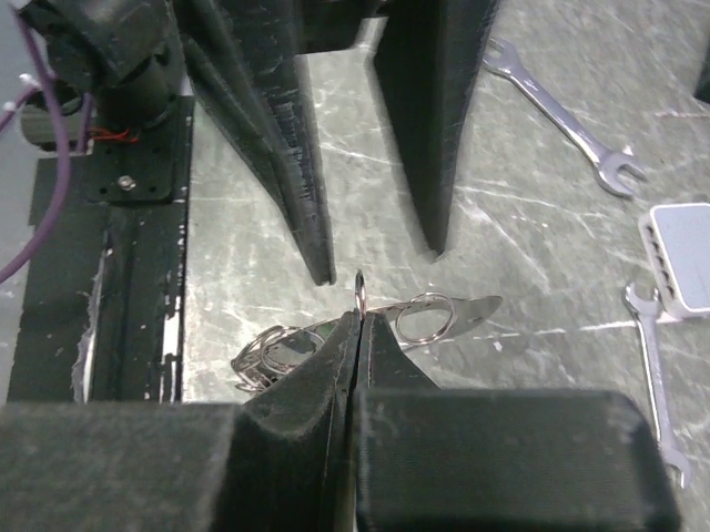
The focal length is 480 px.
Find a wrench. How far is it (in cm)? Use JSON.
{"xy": [645, 309], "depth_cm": 42.6}
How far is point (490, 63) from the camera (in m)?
0.51
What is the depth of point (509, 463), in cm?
3.1
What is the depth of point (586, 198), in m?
0.47
